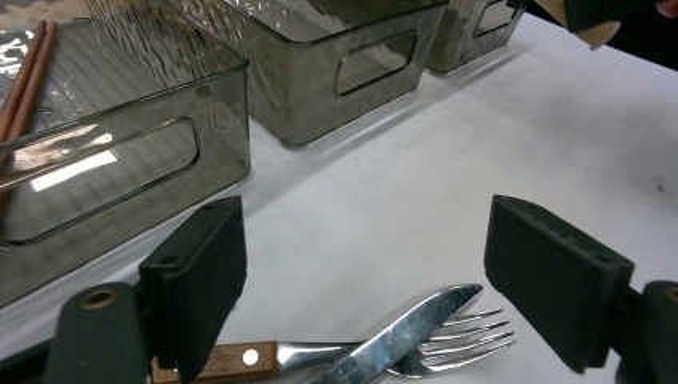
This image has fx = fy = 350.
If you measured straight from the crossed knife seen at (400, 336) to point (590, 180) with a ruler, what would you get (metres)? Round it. 0.21 metres
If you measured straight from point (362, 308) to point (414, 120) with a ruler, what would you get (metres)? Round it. 0.17 metres
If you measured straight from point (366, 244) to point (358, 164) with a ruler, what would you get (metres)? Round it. 0.07 metres
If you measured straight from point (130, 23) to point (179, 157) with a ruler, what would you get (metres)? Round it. 0.12 metres
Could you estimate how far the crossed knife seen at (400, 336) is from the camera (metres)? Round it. 0.16 metres
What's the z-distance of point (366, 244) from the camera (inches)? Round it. 8 inches
